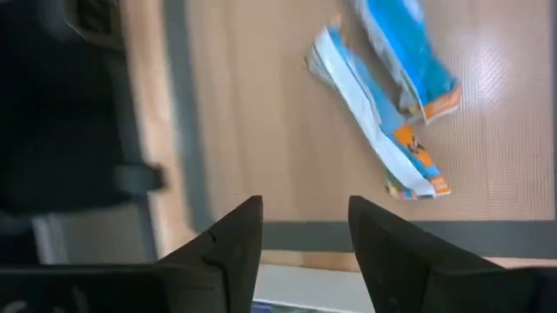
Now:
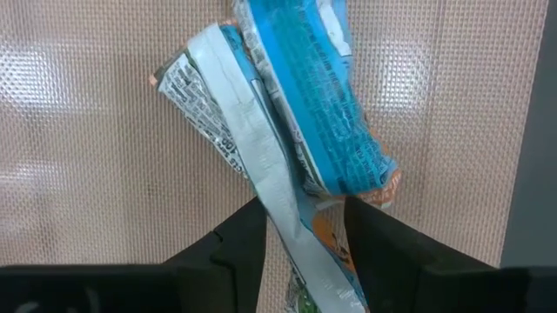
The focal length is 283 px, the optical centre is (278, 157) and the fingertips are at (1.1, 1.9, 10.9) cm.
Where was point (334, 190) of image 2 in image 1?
[423, 99]
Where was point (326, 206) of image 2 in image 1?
[415, 119]
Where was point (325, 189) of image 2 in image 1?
[418, 99]
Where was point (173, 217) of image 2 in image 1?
[317, 141]
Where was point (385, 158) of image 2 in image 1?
[452, 75]
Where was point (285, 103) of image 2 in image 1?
[390, 49]
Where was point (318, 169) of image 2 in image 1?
[414, 85]
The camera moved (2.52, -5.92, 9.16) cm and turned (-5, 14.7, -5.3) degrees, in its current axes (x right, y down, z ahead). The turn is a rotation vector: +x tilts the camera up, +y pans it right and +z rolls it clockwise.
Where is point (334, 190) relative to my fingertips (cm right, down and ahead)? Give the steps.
Same point in image 1: (423, 99)
Lens distortion: small
With the camera's turn undone = (423, 99) rotated by (5, -14.7, 5.3) degrees = (348, 89)
Disparity in y = 89 - 190 = -101 px
Pixels from centre = 89 - 157 = -68 px
Depth = (focal length × move down - pixels from centre × move ahead) / disparity = (283 × (-5.92) - (-68) × 9.16) / (-101) = (-1675.36 - (-622.88)) / (-101) = -1052.48 / (-101) = 10.4 cm
Right of the camera = (x - centre x) × depth / focal length = (334 - 278) × 10.4 / 283 = 2.1 cm
Down from the camera = (y - centre y) × depth / focal length = (190 - 157) × 10.4 / 283 = 1.2 cm
Offset = (right, down, depth) - fingertips = (2.1, 1.2, 10.4) - (1.1, 1.9, 10.9) = (1.0, -0.7, -0.5) cm
Between the fingers? yes
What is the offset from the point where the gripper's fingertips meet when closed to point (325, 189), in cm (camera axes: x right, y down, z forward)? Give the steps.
Same point in image 1: (418, 99)
Lens distortion: small
With the camera's turn undone = (418, 99) rotated by (5, -14.7, 5.3) degrees = (343, 88)
Disparity in y = 88 - 189 = -101 px
Pixels from centre = 88 - 157 = -69 px
Depth = (focal length × move down - pixels from centre × move ahead) / disparity = (283 × (-5.92) - (-69) × 9.16) / (-101) = (-1675.36 - (-632.04)) / (-101) = -1043.32 / (-101) = 10.3 cm
Right of the camera = (x - centre x) × depth / focal length = (325 - 278) × 10.3 / 283 = 1.7 cm
Down from the camera = (y - centre y) × depth / focal length = (189 - 157) × 10.3 / 283 = 1.2 cm
Offset = (right, down, depth) - fingertips = (1.7, 1.2, 10.3) - (1.1, 1.9, 10.9) = (0.6, -0.7, -0.6) cm
Between the fingers? yes
